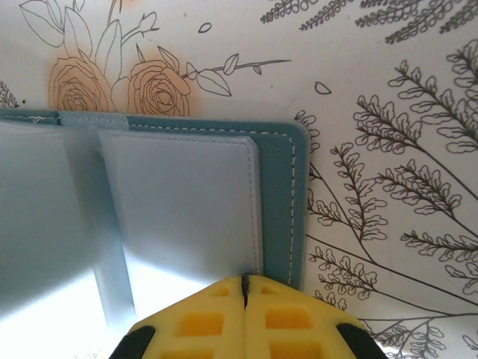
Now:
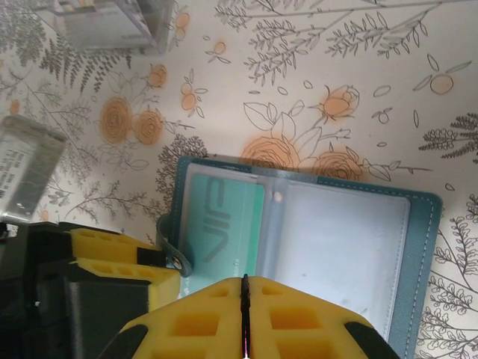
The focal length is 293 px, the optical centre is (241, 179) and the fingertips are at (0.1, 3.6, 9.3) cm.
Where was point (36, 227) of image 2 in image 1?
out of view
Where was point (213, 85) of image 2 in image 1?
out of view
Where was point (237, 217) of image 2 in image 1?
[57, 196]
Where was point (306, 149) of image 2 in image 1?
[112, 66]
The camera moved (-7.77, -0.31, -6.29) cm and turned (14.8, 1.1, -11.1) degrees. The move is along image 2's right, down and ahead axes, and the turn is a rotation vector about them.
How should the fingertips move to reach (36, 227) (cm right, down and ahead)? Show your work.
Same point in image 1: out of view, so can't triangulate
Depth by eye ≈ 16.3 cm
Right of the camera ≈ -11.6 cm
Down from the camera ≈ 2.7 cm
From the fingertips = (right, down, depth) - fingertips = (-11.6, 2.7, 16.3) - (0.1, 3.6, 9.3) = (-11.7, -0.9, 7.0) cm
If I closed now, would that point be between the fingertips? no
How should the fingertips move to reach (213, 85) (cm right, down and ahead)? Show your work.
Same point in image 1: out of view, so can't triangulate
Depth by eye ≈ 19.9 cm
Right of the camera = (x - centre x) * depth / focal length = (213 - 241) * 19.9 / 293 = -1.9 cm
Down from the camera = (y - centre y) * depth / focal length = (85 - 179) * 19.9 / 293 = -6.4 cm
From the fingertips = (right, down, depth) - fingertips = (-1.9, -6.4, 19.9) - (0.1, 3.6, 9.3) = (-2.0, -10.0, 10.6) cm
If I closed now, would that point be between the fingertips? no
